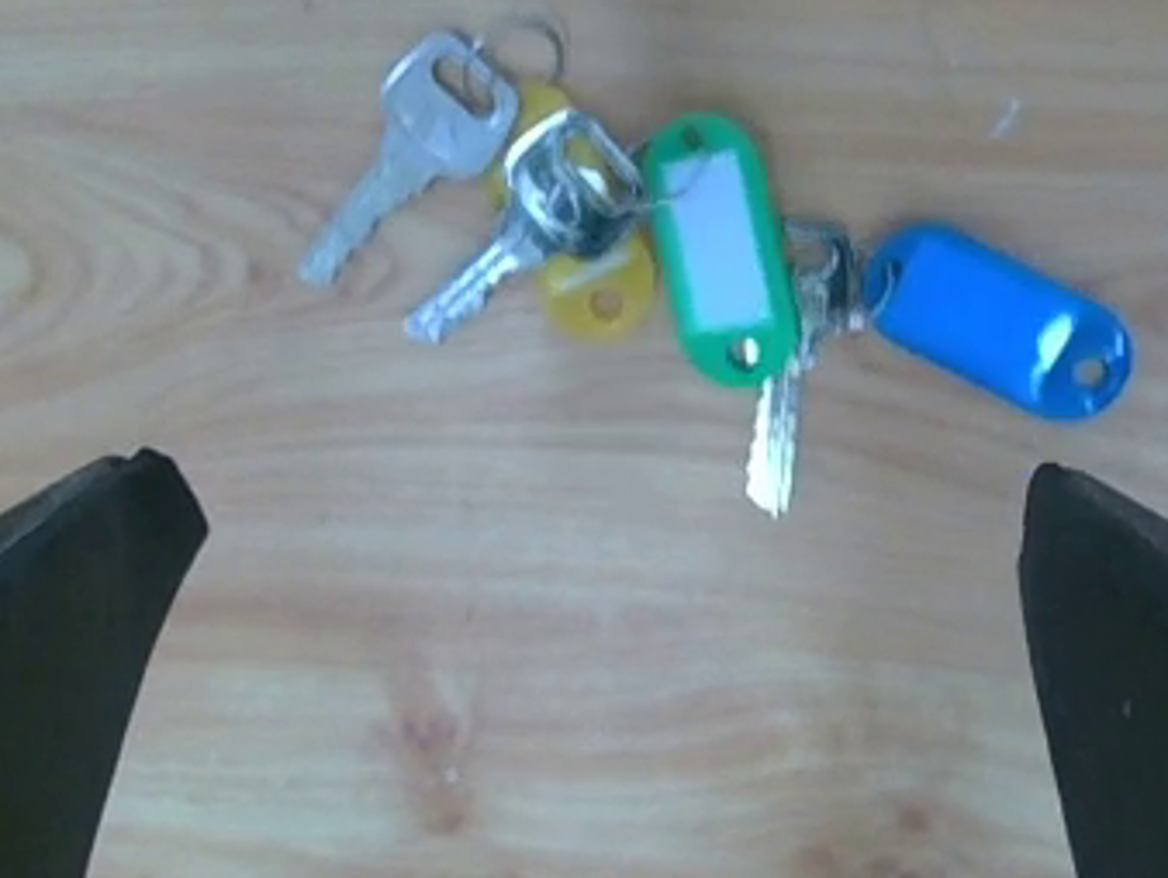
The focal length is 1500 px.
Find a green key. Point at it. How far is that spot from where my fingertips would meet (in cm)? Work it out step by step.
Where the fingertips would meet: at (586, 494), depth ≈ 14.9 cm
Green key: at (720, 236), depth ≈ 26.1 cm
Ahead = object depth − fingertip depth = 26.1 − 14.9 = 11.2 cm
Right of the fingertips ≈ 2.2 cm
Down from the fingertips ≈ -3.2 cm
Straight-line distance = √(ahead² + right² + down²) = √(11.2² + 2.2² + (-3.2)²) = 11.9 cm
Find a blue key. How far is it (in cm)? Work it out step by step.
Pixel: (976, 312)
Edge pixels: (871, 260), (1124, 387)
Span in pixels = √((1124 − 871)² + (387 − 260)²) = 283 px
True span ≈ 4.8 cm
Depth = focal length × true span / span in pixels = 1500 × 4.8 / 283 = 25.4 cm
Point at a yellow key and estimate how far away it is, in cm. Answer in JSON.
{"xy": [599, 288], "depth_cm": 27.0}
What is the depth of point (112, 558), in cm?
13.1
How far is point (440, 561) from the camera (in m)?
0.282
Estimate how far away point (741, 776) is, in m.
0.279
